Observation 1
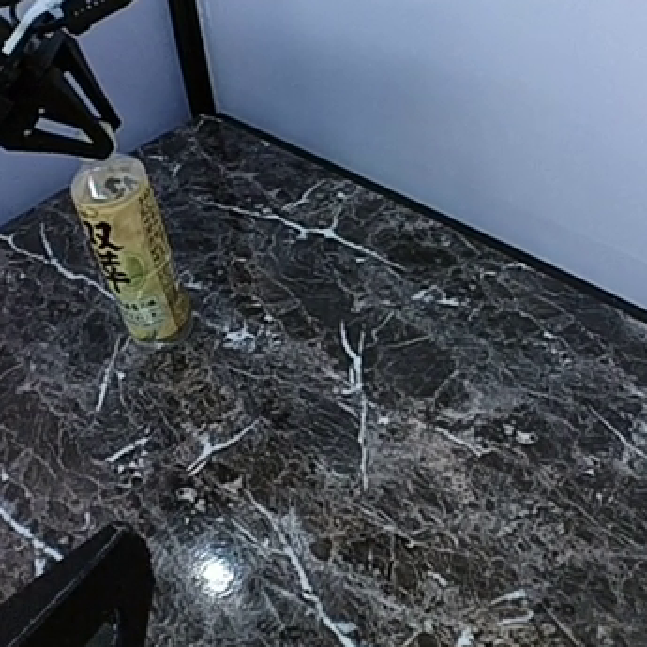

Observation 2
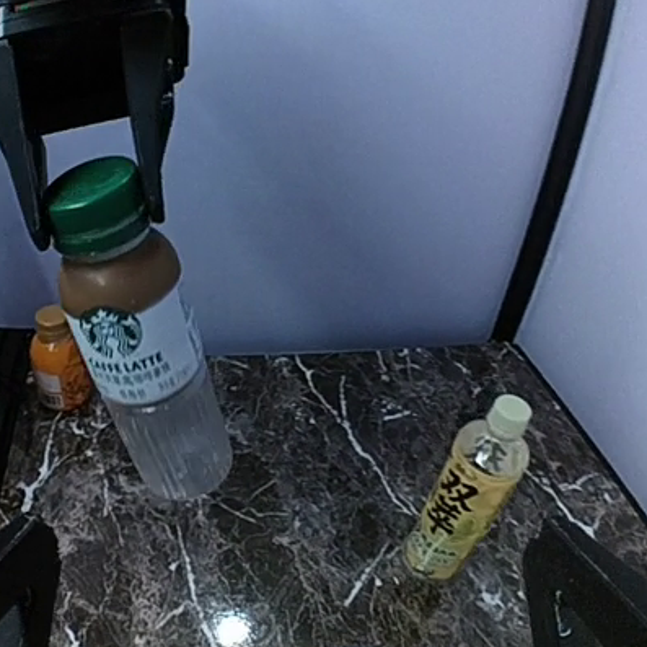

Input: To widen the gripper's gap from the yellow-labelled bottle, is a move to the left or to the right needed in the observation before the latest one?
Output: right
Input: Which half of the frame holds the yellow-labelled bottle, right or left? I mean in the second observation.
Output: right
